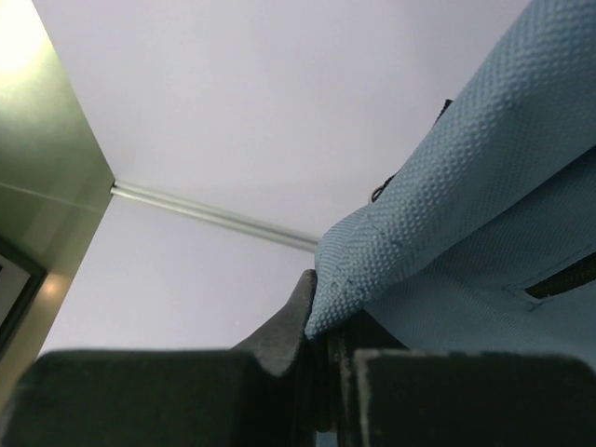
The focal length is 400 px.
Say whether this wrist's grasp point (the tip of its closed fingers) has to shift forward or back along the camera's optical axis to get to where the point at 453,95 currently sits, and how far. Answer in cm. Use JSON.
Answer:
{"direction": "forward", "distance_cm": 32.1}

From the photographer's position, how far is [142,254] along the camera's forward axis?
852 mm

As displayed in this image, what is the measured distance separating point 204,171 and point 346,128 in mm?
312

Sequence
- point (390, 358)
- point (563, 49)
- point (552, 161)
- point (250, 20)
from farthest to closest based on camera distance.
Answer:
point (250, 20)
point (552, 161)
point (563, 49)
point (390, 358)

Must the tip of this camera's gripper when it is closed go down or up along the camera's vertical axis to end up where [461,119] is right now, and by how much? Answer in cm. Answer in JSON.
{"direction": "up", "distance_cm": 4.3}

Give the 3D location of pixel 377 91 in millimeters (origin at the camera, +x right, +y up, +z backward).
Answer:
(101, 166, -503)

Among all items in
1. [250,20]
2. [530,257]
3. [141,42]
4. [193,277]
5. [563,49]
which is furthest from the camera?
[193,277]

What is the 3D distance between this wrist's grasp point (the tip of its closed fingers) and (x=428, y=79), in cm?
39.6

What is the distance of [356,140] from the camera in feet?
1.936

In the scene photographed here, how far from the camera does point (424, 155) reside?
8.9cm

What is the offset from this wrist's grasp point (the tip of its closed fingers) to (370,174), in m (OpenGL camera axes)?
(0.108, 0.099, -0.500)

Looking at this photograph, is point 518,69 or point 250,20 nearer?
point 518,69

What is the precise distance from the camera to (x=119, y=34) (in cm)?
54.1

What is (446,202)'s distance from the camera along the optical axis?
0.297ft

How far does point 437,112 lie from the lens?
50.2 cm

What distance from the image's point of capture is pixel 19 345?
1.877 m

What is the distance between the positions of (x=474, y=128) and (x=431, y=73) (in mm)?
418

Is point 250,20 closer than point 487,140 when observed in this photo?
No

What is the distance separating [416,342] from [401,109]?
42.8cm

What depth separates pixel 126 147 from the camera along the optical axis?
762 millimetres

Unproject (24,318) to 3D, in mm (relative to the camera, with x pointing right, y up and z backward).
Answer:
(-1250, -434, -1918)

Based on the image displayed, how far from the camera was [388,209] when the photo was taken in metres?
0.092

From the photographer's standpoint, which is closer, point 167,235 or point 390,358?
point 390,358

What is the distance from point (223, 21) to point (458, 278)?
0.455 meters

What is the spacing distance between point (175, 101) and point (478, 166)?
60.3cm

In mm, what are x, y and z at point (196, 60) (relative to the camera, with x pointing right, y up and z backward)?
(-132, 216, -543)

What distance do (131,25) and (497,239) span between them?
543mm
